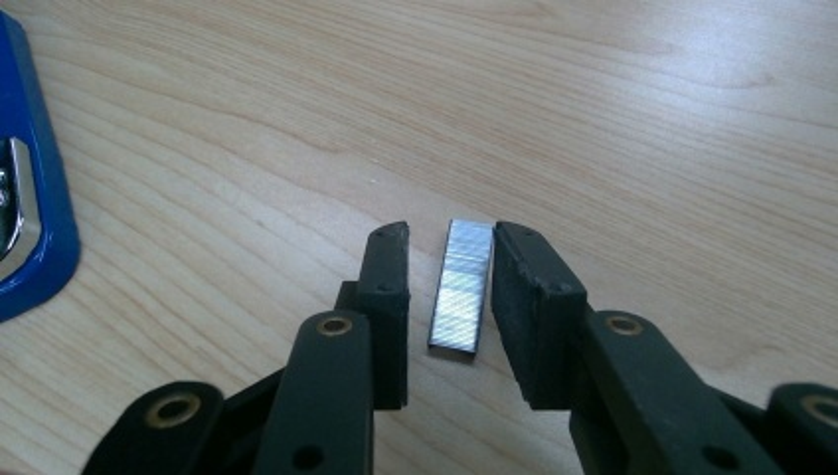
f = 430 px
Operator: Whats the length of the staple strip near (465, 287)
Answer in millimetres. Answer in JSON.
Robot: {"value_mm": 33}
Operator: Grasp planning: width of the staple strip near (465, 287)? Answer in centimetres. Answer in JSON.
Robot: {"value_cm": 1.2}
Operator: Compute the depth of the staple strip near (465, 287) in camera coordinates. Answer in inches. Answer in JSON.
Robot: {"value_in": 4.4}
